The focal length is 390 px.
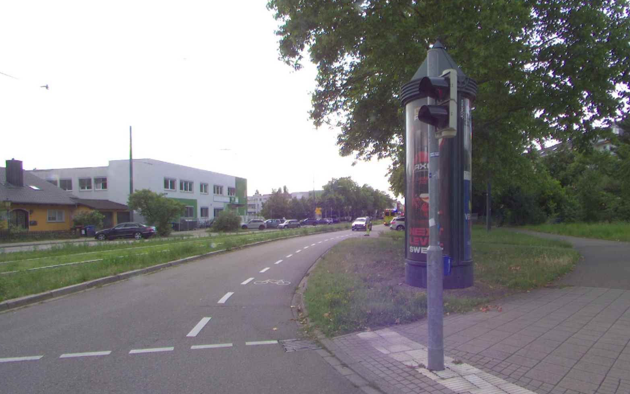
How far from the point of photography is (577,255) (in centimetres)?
1408

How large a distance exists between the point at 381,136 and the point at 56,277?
1706 centimetres

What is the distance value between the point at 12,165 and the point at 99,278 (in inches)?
1704

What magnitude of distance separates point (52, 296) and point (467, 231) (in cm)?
835

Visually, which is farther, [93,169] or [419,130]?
[93,169]

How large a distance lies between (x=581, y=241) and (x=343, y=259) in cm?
1563

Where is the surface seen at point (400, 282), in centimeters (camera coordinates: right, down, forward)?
(201, 193, 907)

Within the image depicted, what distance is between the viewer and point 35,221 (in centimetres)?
4128

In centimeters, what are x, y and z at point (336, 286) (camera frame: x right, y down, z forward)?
(44, 174, 787)

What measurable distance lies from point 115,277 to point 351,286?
5691 millimetres

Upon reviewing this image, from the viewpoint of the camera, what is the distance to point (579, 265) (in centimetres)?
1226

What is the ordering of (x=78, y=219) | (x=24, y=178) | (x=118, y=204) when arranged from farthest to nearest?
(x=118, y=204)
(x=24, y=178)
(x=78, y=219)

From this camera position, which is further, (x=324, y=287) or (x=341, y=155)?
(x=341, y=155)

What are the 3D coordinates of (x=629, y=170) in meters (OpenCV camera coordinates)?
(23.47, -1.89, 28.36)

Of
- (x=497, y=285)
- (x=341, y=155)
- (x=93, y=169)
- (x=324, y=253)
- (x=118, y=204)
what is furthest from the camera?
(x=93, y=169)

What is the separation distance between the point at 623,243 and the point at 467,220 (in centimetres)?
1683

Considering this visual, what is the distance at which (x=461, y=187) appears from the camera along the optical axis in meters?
8.14

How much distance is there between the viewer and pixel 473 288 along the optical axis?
27.0 feet

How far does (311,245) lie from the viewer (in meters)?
21.3

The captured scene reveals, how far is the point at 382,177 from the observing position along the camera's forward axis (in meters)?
39.1

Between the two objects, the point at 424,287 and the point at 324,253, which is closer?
the point at 424,287

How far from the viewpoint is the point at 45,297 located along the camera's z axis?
7474 millimetres

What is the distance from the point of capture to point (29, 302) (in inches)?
278
